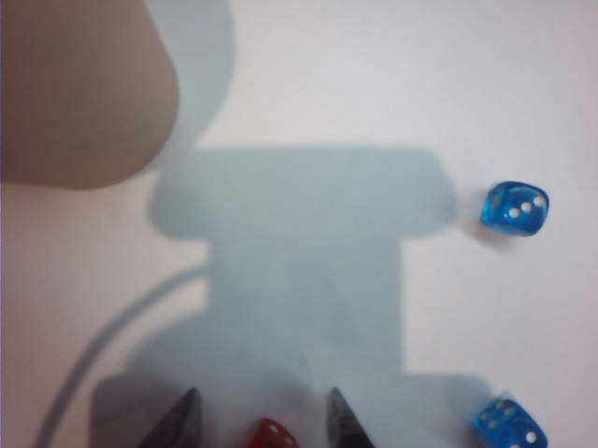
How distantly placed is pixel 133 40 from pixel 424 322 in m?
0.098

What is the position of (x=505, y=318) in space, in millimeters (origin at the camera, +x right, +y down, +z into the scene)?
(56, 27, 118)

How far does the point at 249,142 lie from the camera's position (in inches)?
4.82

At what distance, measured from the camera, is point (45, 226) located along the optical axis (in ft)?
0.394

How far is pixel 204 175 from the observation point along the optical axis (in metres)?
0.122

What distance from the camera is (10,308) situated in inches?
4.65

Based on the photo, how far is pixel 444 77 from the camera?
0.124 metres

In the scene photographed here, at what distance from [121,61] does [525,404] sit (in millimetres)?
129

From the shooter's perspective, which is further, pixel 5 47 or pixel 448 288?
pixel 448 288

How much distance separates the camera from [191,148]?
0.401 feet

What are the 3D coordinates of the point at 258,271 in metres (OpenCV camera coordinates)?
(-0.013, 0.014, 0.119)

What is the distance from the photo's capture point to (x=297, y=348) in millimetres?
117

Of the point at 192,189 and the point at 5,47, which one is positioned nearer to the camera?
the point at 5,47

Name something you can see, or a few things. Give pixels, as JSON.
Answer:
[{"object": "red dice", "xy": [272, 437]}]

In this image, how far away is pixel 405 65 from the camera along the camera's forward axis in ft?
0.408

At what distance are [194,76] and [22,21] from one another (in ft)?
0.246

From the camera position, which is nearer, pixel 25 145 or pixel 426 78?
pixel 25 145

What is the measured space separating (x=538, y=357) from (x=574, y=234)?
0.036 m
